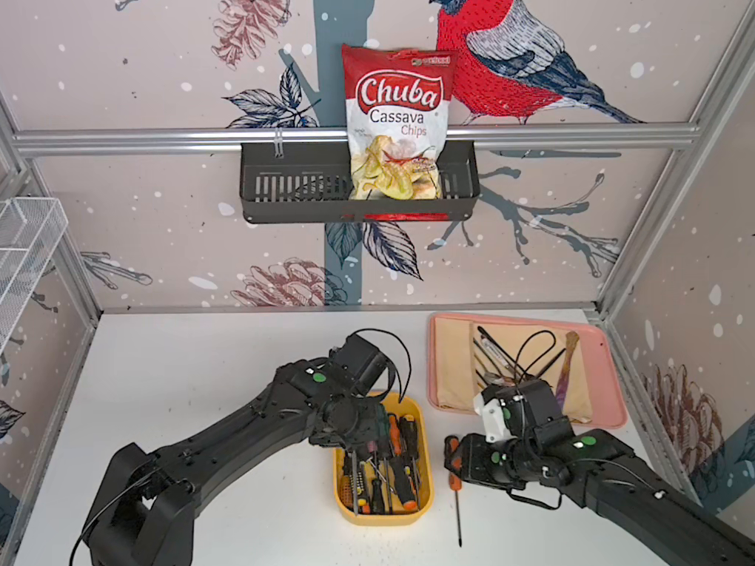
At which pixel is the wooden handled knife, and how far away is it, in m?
(573, 337), 1.167 m
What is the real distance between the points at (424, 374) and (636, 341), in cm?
49.3
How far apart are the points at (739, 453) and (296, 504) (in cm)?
74.2
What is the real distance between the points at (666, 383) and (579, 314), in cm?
23.7
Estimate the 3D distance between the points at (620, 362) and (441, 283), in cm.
42.3
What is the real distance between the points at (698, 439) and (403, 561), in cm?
59.6
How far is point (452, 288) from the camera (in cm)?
124.3
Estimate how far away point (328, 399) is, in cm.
61.2
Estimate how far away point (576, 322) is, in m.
1.224
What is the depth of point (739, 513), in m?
0.903
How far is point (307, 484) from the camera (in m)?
0.958
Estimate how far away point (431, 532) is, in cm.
90.0
